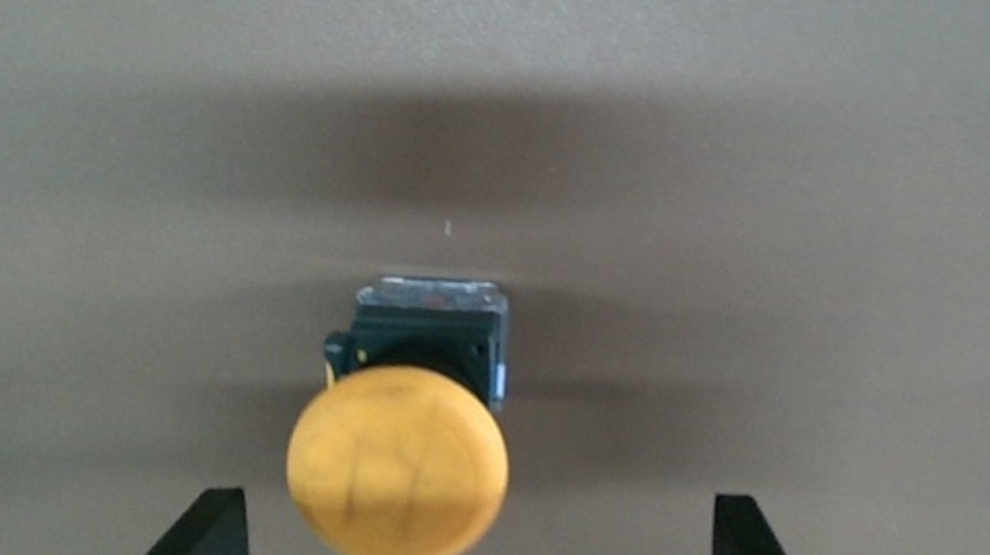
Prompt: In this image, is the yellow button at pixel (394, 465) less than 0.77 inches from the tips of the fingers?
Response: no

